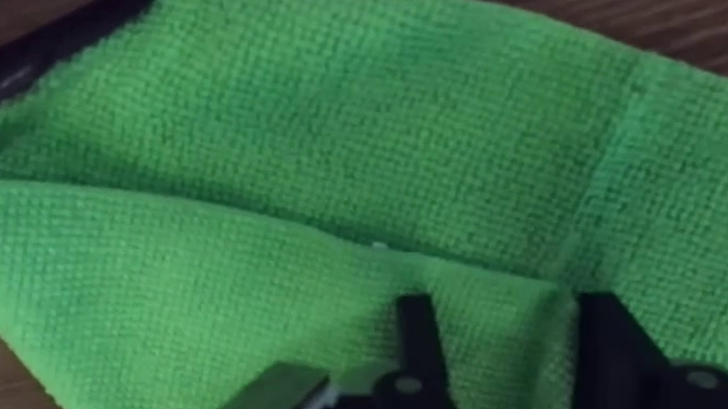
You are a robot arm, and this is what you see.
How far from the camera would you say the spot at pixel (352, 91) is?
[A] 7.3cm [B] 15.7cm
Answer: B
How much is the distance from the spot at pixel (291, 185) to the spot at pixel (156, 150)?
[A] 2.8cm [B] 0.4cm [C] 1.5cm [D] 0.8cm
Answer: A
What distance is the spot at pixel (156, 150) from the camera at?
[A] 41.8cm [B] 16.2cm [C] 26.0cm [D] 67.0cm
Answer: B
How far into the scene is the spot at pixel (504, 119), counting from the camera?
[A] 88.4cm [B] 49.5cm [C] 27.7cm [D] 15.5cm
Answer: D
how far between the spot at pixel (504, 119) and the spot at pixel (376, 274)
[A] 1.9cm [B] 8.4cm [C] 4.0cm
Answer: C
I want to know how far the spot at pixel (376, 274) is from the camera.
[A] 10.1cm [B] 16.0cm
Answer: B
